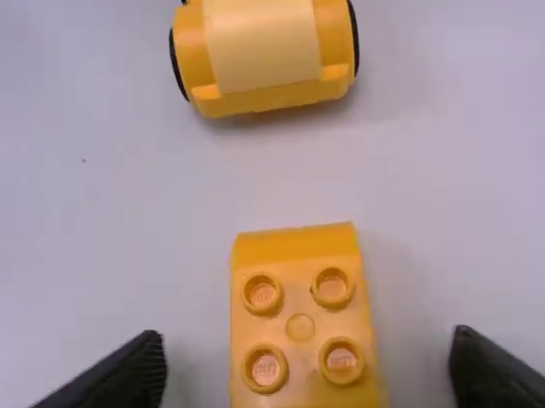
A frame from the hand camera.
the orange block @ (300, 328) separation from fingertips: 1.2 cm
